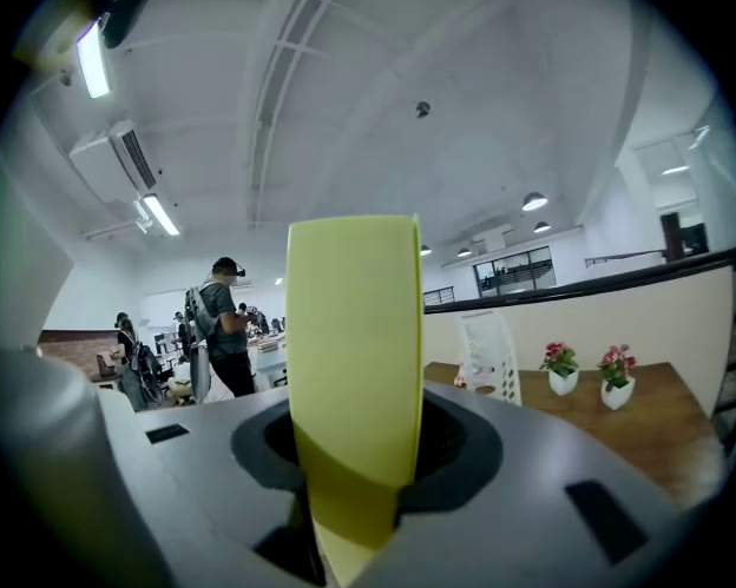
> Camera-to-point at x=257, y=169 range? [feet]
7.1 feet
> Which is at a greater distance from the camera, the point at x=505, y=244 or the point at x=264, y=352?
the point at x=505, y=244
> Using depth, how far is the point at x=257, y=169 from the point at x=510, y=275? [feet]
25.1 feet
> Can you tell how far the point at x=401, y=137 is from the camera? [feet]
7.3 feet
